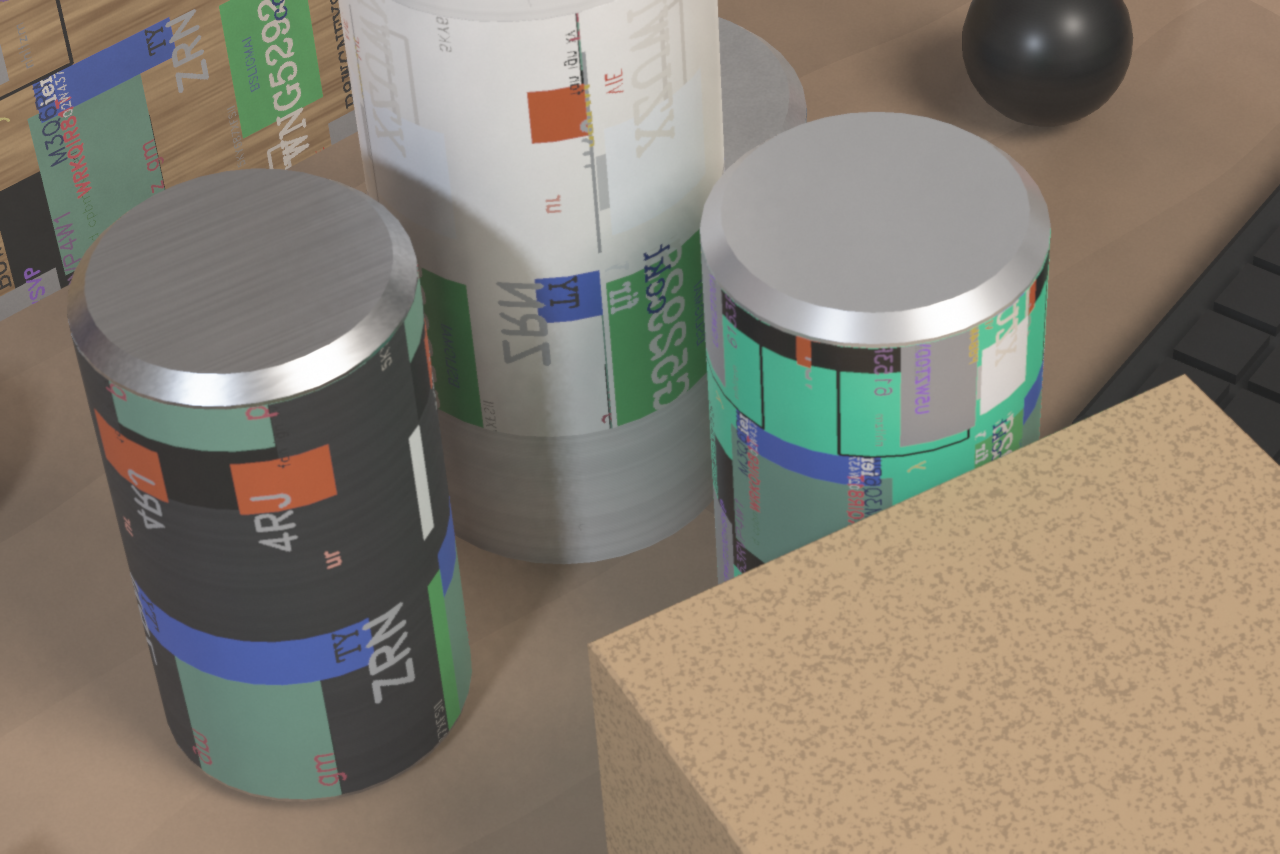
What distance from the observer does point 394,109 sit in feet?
1.993

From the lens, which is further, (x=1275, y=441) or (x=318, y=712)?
(x=1275, y=441)

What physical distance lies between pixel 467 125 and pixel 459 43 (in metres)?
0.020

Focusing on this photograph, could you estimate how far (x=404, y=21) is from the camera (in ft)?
1.928

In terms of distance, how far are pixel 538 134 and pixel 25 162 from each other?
605 mm

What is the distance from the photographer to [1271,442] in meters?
0.676

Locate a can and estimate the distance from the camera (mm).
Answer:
[865, 323], 558 mm

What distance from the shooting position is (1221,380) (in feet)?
2.266

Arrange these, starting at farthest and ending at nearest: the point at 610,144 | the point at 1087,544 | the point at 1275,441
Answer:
the point at 1275,441 → the point at 610,144 → the point at 1087,544

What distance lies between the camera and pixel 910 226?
57.4 centimetres

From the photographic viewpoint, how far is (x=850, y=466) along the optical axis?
1.905 feet

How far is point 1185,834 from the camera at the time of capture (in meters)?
0.513

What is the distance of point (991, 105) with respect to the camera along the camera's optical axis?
0.775 metres

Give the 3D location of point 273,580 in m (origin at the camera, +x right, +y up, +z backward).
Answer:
(-0.070, -0.029, -0.588)

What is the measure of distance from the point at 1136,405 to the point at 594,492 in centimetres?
13.5

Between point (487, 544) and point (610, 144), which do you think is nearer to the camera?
point (610, 144)

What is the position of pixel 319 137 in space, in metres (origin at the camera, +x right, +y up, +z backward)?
(-0.131, 0.118, -1.258)

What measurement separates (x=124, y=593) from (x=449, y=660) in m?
0.091
